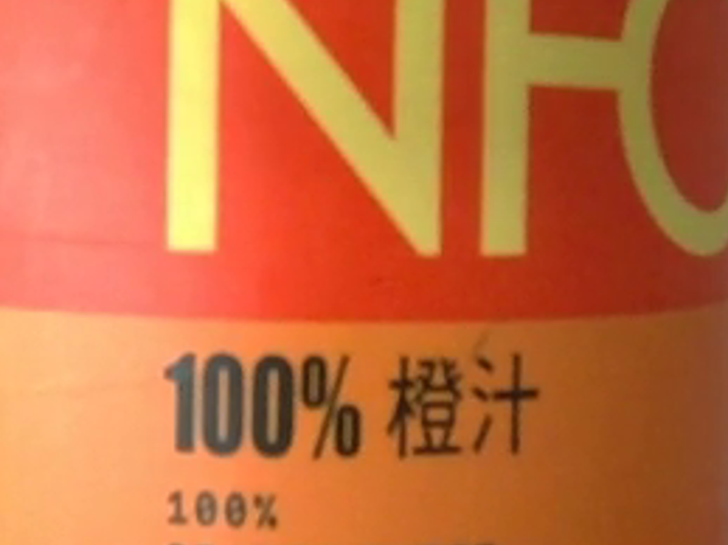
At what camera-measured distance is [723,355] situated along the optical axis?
2.50 inches

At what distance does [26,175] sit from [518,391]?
0.026m

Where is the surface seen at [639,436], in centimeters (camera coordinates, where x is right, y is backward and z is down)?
(1.4, -5.8, 0.8)

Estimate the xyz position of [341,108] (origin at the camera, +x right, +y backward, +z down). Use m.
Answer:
(-0.001, -0.049, -0.007)

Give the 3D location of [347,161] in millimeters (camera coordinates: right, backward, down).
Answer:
(-1, -50, -5)

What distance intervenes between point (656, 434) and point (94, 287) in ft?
0.097

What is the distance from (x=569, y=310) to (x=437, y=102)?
12 millimetres

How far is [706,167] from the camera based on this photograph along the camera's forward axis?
6.0 cm

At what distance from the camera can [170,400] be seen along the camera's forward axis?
5.1cm

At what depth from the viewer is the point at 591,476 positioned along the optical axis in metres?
0.056

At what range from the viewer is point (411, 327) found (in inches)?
2.03

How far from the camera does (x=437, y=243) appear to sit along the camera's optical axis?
5.1cm

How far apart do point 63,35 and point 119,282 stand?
12 millimetres

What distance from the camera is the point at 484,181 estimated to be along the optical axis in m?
0.052

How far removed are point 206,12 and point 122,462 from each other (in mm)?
21

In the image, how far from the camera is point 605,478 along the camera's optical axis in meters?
0.057

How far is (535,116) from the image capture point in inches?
2.07
